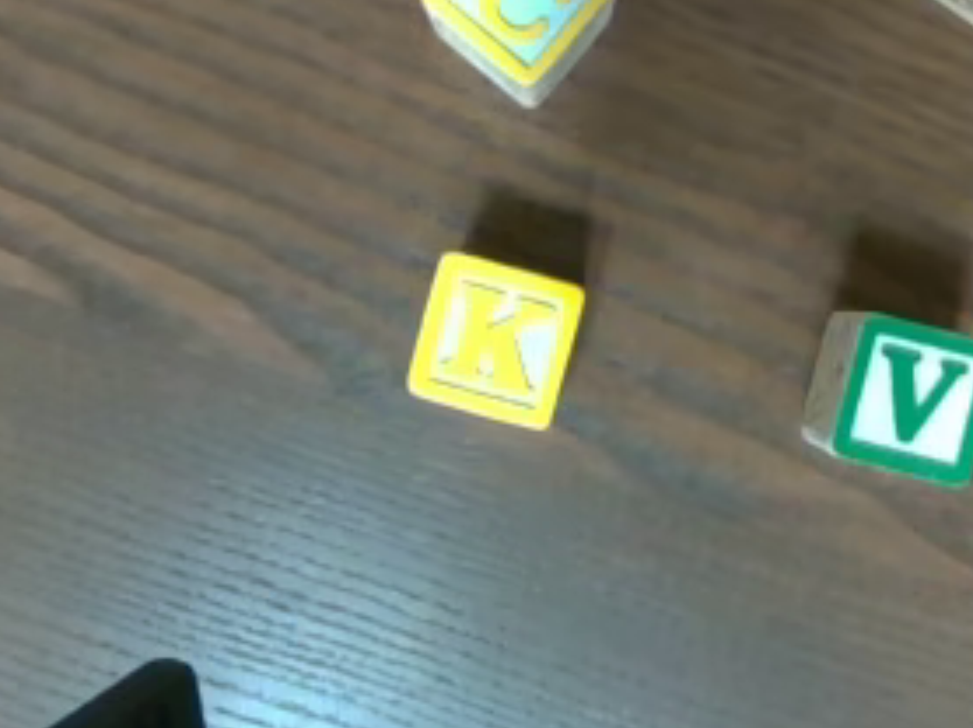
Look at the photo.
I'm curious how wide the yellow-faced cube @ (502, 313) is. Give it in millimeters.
About 29 mm

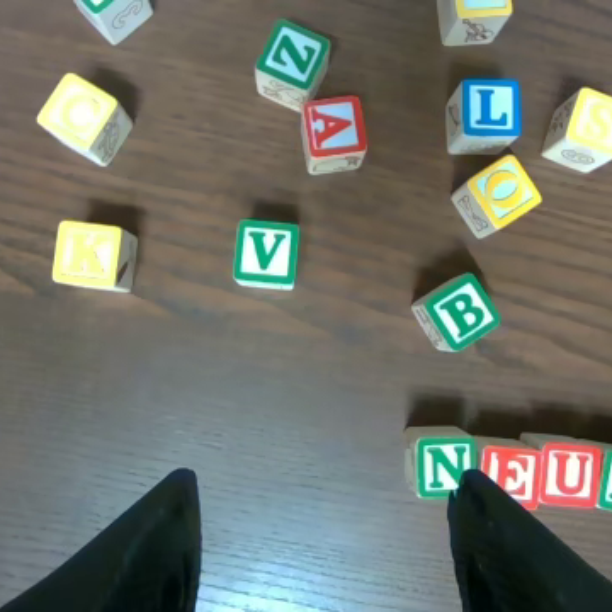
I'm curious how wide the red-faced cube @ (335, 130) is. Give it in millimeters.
About 31 mm

